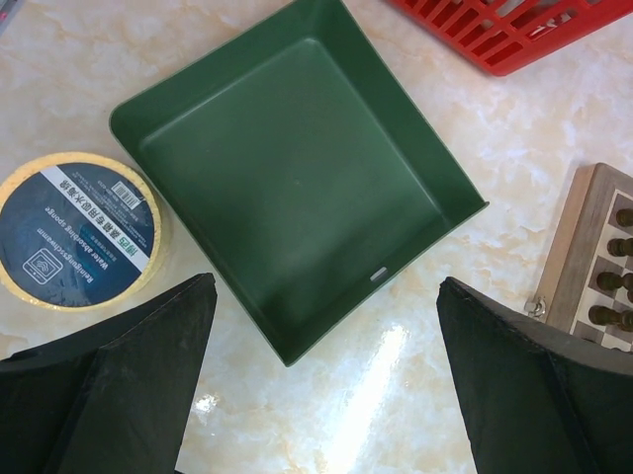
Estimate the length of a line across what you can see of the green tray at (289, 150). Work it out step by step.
Physical span ≈ 19.1 cm
Edge pixels: (197, 240), (400, 89)
Span in the image = √((400 − 197)² + (240 − 89)²) = 253 px
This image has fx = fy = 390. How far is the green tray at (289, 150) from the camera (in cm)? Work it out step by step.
Distance from the camera = focal length × physical span / span in the image = 390 × 19.1 / 253 = 29.4 cm
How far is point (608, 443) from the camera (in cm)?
6.1
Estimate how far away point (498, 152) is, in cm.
35.5
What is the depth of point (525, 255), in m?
0.353
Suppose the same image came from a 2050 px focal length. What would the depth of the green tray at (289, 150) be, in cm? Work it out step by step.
Distance from the camera = focal length × physical span / span in the image = 2050 × 19.1 / 253 = 154.8 cm
